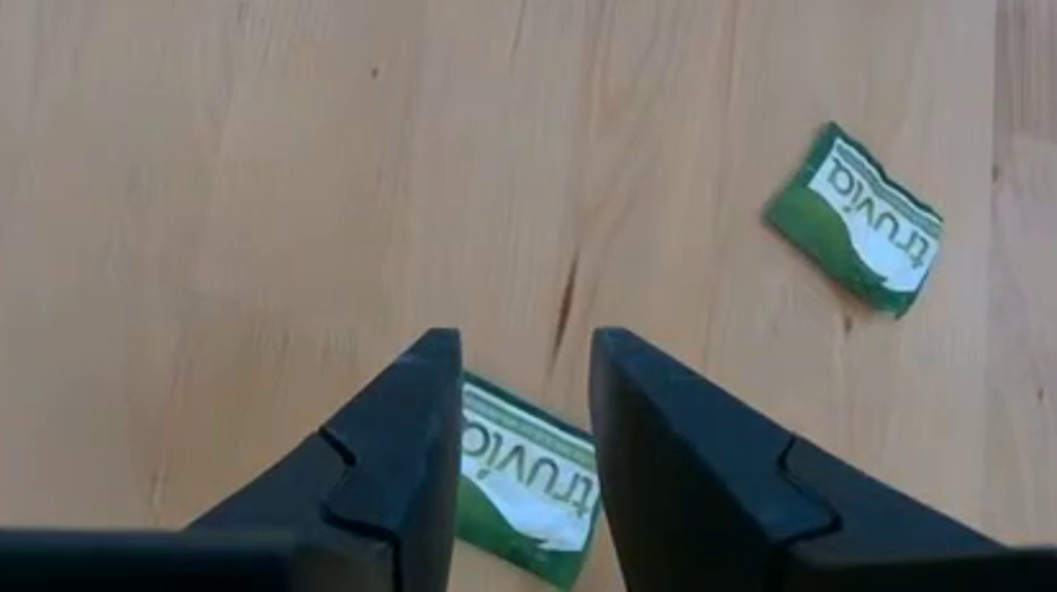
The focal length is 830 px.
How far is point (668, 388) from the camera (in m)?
0.083
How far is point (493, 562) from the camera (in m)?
0.212
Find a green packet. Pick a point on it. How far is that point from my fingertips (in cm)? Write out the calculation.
Where the fingertips would meet: at (499, 365), depth ≈ 11.0 cm
Green packet: at (845, 213), depth ≈ 24.9 cm
Forward = object depth - fingertip depth = 24.9 - 11.0 = 13.9 cm
Right of the fingertips ≈ 11.8 cm
Down from the fingertips ≈ -2.1 cm
Straight-line distance = sqrt(forward^2 + right^2 + down^2) = sqrt(13.9^2 + 11.8^2 + (-2.1)^2) = 18.4 cm
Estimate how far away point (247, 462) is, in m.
0.203
